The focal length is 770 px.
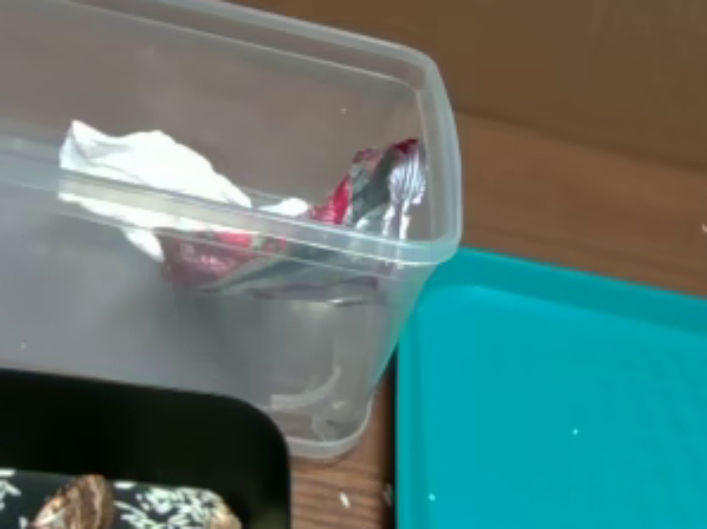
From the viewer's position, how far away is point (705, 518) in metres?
0.325

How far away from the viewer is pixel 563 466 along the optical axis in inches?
12.98

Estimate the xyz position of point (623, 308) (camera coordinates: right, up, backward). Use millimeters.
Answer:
(149, -25, -430)

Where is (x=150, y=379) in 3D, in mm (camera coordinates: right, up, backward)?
(-76, -43, -283)

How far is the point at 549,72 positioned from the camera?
60.0 cm

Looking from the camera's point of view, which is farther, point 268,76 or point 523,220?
point 523,220

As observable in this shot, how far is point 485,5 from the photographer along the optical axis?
574 mm

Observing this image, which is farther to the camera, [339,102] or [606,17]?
[606,17]

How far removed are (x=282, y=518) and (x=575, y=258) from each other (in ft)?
0.984

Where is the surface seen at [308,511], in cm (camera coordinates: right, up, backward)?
(-1.7, -9.2, -28.2)

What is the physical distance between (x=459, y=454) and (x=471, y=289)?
11.8 centimetres

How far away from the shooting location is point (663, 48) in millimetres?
585

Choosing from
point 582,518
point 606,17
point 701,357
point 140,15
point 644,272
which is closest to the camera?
point 582,518

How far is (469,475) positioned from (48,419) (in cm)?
16.5

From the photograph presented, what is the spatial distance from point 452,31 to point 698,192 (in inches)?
8.88

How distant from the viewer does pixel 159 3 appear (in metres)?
0.377

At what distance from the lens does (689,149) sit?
0.631 m

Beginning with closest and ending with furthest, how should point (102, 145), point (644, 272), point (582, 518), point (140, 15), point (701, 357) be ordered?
point (582, 518)
point (102, 145)
point (140, 15)
point (701, 357)
point (644, 272)

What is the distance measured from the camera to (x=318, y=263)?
24.7 centimetres

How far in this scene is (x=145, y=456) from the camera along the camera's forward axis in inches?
10.40

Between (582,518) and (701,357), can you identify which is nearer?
(582,518)

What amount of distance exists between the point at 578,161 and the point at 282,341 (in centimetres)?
39.1

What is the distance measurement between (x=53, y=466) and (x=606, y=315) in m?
0.299
